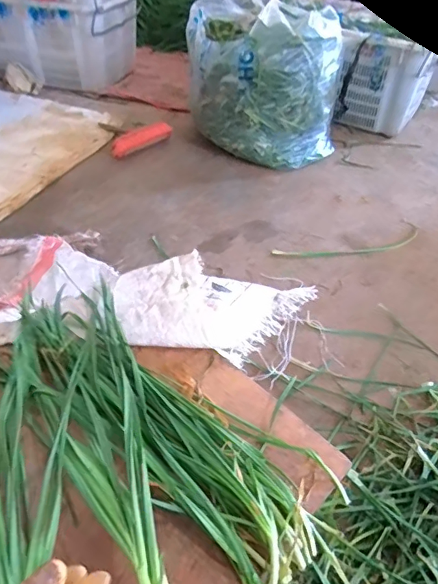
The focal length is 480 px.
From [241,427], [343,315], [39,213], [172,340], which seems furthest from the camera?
[39,213]

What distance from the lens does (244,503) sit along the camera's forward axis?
1.476 ft

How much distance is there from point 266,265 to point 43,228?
66.8cm

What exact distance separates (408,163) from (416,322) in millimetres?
882

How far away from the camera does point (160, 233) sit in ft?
4.656

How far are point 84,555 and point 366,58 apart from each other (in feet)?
6.204

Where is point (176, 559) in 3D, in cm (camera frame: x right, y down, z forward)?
(-3.9, 24.4, 44.3)

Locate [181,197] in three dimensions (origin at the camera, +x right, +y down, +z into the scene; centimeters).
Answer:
(-12.5, -31.5, 160.6)

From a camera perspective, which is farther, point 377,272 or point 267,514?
point 377,272

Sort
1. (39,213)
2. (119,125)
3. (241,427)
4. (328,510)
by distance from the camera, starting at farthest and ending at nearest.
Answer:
(119,125), (39,213), (328,510), (241,427)

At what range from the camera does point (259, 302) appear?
713 millimetres

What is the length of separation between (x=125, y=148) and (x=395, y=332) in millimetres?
1146

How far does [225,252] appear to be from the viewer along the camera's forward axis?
1.347 m

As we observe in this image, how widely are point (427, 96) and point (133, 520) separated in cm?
254.7

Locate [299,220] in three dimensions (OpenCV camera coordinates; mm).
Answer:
(251, -224, 1502)

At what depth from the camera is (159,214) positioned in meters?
1.507

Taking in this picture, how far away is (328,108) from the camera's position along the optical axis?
1695 mm

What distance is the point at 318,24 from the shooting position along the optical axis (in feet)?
5.048

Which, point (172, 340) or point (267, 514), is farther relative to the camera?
point (172, 340)

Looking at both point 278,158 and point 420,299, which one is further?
point 278,158

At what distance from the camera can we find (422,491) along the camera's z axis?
0.820 meters

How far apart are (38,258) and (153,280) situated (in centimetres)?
53.2

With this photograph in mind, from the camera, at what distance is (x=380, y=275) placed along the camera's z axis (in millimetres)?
1310
